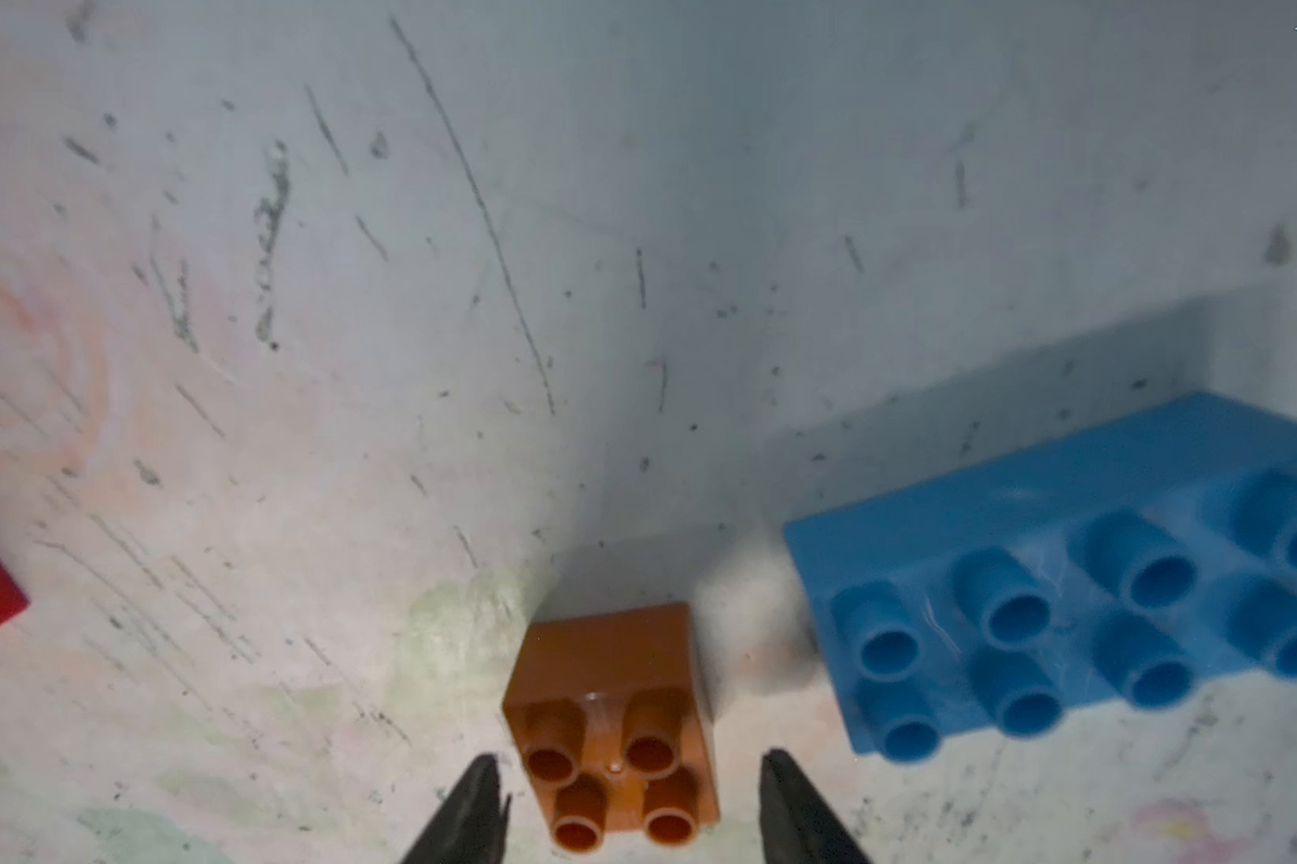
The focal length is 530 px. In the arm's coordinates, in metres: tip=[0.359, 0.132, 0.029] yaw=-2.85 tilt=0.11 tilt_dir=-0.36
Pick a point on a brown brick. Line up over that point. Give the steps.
Brown brick: at (607, 662)
Spot straight below the gripper: (622, 773)
Offset right in the picture ≈ -0.002 m
Offset up in the picture ≈ 0.020 m
Picture right, in the arm's axes = (cos(yaw), sin(yaw)) = (cos(-2.85), sin(-2.85)) = (-0.958, -0.287)
Picture up, in the arm's axes = (-sin(yaw), cos(yaw)) = (0.287, -0.958)
Move = offset right × picture right + offset up × picture up = -0.002 × (-0.958, -0.287) + 0.020 × (0.287, -0.958) = (0.008, -0.019) m
New position = tip + move = (0.359, 0.132) + (0.008, -0.019) = (0.367, 0.113) m
Distance to move = √(0.008² + (-0.019)²) = 0.021 m
Already lined up (within 0.02 m)? 0.021 ≥ 0.02, so no
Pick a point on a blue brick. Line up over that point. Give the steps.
Blue brick: at (1084, 570)
Spot straight below the gripper: (622, 773)
Offset right in the picture ≈ 0.063 m
Offset up in the picture ≈ 0.044 m
Picture right, in the arm's axes = (cos(yaw), sin(yaw)) = (cos(-2.85), sin(-2.85)) = (-0.958, -0.287)
Picture up, in the arm's axes = (-sin(yaw), cos(yaw)) = (0.287, -0.958)
Move = offset right × picture right + offset up × picture up = 0.063 × (-0.958, -0.287) + 0.044 × (0.287, -0.958) = (-0.048, -0.060) m
New position = tip + move = (0.359, 0.132) + (-0.048, -0.060) = (0.311, 0.072) m
Distance to move = √((-0.048)² + (-0.060)²) = 0.077 m
Already lined up (within 0.02 m)? 0.077 ≥ 0.02, so no
